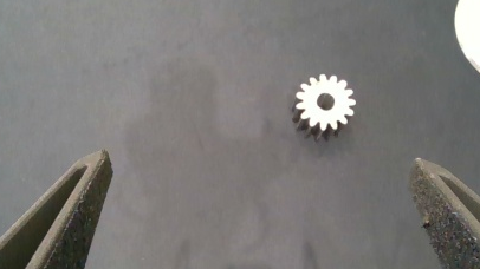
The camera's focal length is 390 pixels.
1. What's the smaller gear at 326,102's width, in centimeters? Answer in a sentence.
The real width of the smaller gear at 326,102 is roughly 4.8 cm.
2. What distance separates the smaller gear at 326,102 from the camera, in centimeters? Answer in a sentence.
The distance from the camera to the smaller gear at 326,102 is 34.1 cm.
